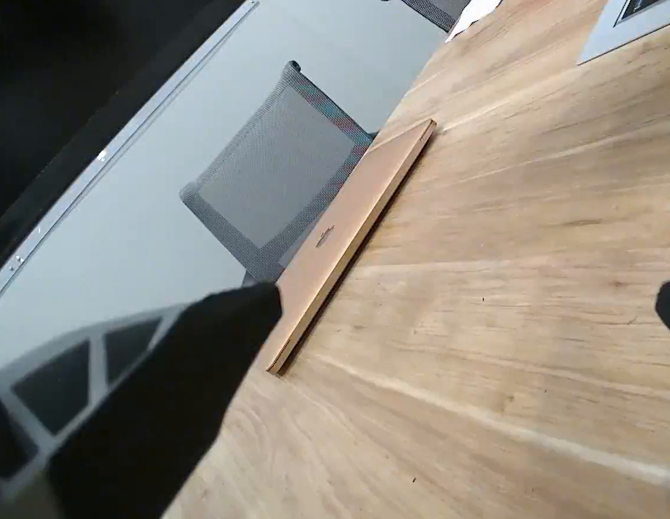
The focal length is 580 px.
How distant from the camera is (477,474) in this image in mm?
250

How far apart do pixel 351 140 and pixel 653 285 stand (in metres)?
1.150

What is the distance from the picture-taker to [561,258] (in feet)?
0.930

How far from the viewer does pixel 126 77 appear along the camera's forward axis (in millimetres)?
320

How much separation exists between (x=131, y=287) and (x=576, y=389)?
242.6cm

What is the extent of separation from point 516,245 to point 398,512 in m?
0.153

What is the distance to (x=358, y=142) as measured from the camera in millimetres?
1322

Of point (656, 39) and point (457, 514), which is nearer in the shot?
point (457, 514)

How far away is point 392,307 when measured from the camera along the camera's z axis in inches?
17.05

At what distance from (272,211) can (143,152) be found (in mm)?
1263

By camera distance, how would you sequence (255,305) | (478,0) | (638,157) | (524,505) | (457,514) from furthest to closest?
(478,0) → (638,157) → (457,514) → (524,505) → (255,305)

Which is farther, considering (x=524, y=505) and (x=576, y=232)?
(x=576, y=232)

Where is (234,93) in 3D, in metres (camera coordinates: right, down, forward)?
(-0.462, -0.707, 2.542)

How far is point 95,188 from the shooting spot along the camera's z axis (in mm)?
2429

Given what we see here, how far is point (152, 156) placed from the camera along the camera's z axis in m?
2.477

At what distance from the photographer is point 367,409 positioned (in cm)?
37.3

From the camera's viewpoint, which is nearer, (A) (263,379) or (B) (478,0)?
(A) (263,379)

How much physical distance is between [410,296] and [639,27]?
0.830 feet

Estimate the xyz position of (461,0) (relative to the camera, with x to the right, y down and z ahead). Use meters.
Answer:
(0.226, -0.484, 1.004)

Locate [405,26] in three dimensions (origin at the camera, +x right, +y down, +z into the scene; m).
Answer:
(0.304, -1.098, 2.607)

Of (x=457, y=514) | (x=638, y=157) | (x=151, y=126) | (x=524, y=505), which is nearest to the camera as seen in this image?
(x=524, y=505)

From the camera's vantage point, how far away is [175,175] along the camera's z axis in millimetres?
2501

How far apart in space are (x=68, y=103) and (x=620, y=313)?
11.28 inches
